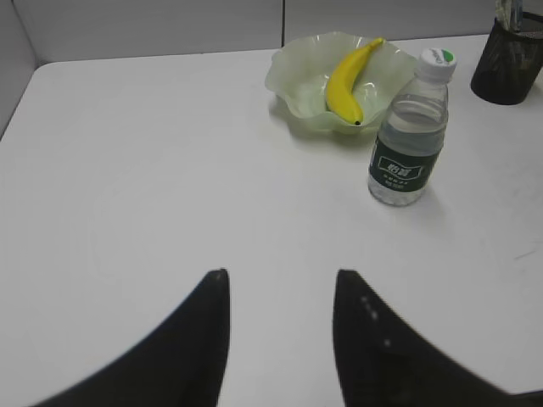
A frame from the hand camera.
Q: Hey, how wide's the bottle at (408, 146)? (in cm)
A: ~5.8 cm.
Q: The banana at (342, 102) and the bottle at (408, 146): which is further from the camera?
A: The banana.
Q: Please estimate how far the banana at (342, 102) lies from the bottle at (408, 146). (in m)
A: ~0.145 m.
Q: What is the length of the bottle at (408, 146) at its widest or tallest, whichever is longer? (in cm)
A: ~17.0 cm.
